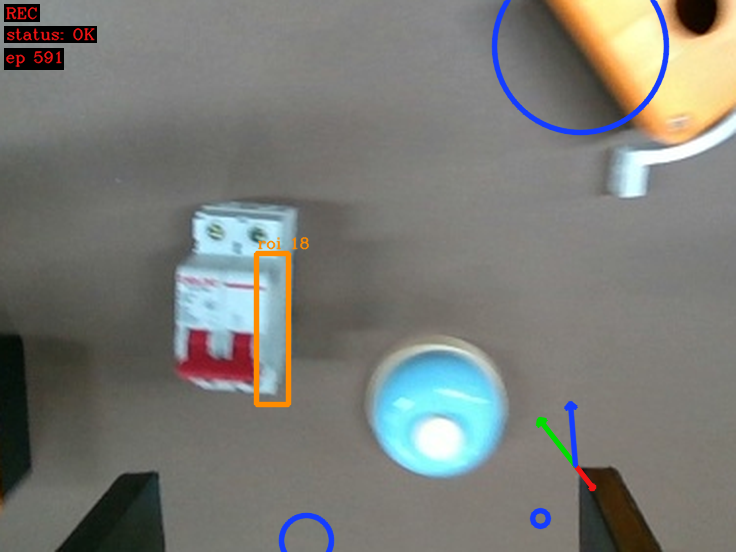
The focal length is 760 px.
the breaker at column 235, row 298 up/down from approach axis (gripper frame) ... Up by 1.1 centimetres
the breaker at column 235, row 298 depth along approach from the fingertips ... 13.2 centimetres
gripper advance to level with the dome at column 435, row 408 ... 16.3 centimetres
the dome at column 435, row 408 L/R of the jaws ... Right
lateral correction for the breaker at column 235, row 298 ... Left
